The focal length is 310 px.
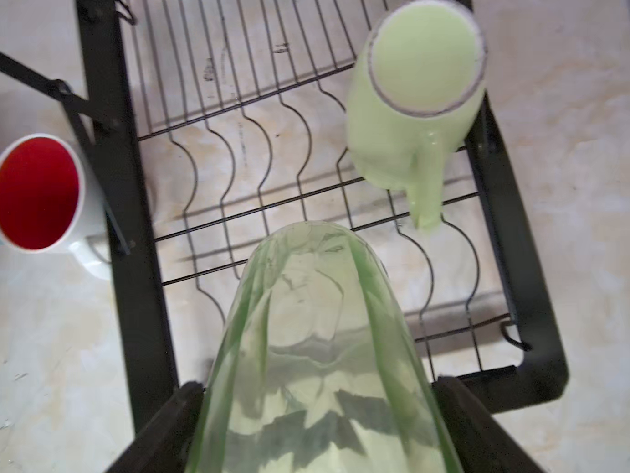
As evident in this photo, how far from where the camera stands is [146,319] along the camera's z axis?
246 mm

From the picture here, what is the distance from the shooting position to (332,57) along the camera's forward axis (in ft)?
0.888

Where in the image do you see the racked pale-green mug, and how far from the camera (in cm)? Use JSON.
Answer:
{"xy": [406, 144], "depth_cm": 16.8}

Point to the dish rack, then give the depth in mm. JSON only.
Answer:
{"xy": [141, 304], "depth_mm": 245}

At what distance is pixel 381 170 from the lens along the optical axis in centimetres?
21.2

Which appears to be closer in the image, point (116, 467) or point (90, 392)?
point (116, 467)

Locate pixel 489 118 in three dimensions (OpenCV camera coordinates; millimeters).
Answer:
(117, -73, 203)

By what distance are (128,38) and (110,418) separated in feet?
1.160

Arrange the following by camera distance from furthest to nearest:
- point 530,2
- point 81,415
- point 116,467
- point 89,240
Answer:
1. point 81,415
2. point 530,2
3. point 89,240
4. point 116,467

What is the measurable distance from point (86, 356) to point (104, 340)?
24 millimetres

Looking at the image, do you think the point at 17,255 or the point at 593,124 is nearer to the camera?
the point at 593,124

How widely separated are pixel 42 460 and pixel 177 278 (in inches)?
8.66

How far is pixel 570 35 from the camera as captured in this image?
258mm

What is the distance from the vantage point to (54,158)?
0.256 metres

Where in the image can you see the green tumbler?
(312, 295)

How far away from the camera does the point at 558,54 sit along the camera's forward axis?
0.259m

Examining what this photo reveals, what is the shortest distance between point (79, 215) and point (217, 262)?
10.8cm

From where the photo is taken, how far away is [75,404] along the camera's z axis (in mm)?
306

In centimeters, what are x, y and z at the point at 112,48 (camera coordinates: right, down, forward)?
(-17.7, -15.3, 26.7)

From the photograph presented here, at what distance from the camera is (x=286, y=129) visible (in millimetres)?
277
